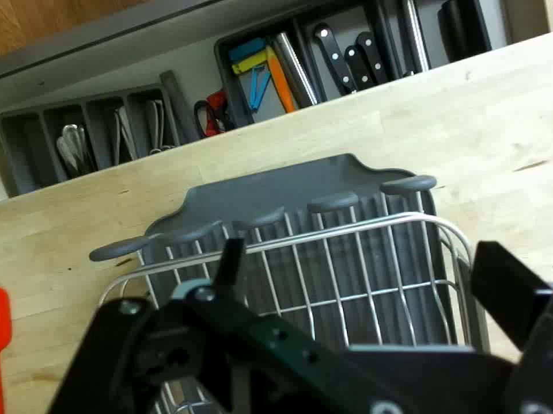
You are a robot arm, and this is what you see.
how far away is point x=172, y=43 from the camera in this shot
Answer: approximately 53.9 cm
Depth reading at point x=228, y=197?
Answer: approximately 43.0 cm
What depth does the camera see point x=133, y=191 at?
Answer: approximately 46.3 cm
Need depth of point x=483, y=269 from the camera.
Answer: approximately 15.1 cm
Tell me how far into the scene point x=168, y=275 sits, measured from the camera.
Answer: approximately 42.6 cm
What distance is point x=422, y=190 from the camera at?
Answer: approximately 38.5 cm
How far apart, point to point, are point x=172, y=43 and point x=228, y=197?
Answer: approximately 24.2 cm
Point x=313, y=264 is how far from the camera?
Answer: approximately 41.1 cm
